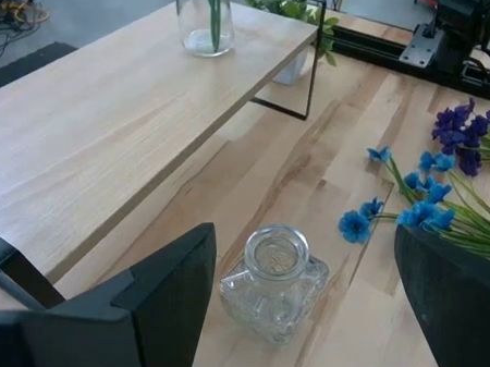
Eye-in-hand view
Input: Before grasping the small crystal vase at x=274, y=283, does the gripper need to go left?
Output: Yes
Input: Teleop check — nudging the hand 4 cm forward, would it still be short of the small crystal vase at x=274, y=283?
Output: Yes
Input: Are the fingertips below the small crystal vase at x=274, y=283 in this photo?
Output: No
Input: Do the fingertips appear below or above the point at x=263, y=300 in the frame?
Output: Above
